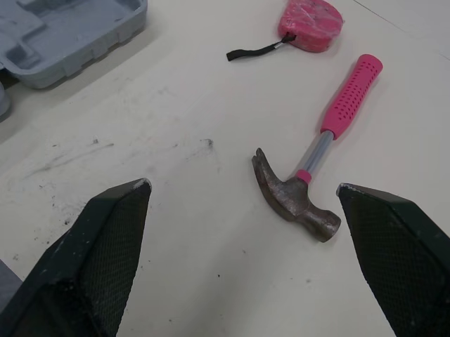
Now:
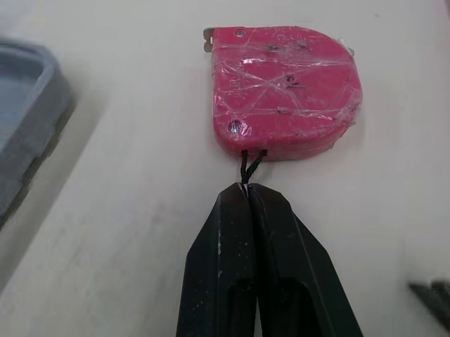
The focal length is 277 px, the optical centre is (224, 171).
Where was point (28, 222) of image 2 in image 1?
[103, 68]
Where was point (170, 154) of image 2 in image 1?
[179, 70]
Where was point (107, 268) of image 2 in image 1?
[130, 100]
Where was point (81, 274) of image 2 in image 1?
[119, 97]
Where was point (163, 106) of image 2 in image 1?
[186, 49]
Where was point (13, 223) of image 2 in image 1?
[96, 65]
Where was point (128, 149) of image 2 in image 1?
[160, 60]
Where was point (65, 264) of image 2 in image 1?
[113, 91]
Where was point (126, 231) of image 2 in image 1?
[145, 91]
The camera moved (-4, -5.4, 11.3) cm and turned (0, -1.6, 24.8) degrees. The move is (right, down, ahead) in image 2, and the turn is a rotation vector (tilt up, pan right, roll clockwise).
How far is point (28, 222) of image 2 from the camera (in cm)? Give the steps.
Same point in image 1: (103, 68)
Lens distortion: small
Corrected for the turn = (103, 68) rotated by (0, 1.6, -24.8) degrees = (80, 127)
Parallax in y = 127 - 222 = -95 px
Pixels from centre = 127 - 171 = -44 px
Depth = (focal length × move down - pixels from centre × move ahead) / parallax = (277 × (-5.4) - (-44) × 11.3) / (-95) = (-1495.8 - (-497.2)) / (-95) = -998.6 / (-95) = 10.5 cm
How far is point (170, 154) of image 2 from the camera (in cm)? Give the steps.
Same point in image 1: (179, 70)
Lens distortion: small
Corrected for the turn = (179, 70) rotated by (0, 1.6, -24.8) degrees = (149, 97)
Parallax in y = 97 - 154 = -57 px
Pixels from centre = 97 - 171 = -74 px
Depth = (focal length × move down - pixels from centre × move ahead) / parallax = (277 × (-5.4) - (-74) × 11.3) / (-57) = (-1495.8 - (-836.2)) / (-57) = -659.6 / (-57) = 11.6 cm
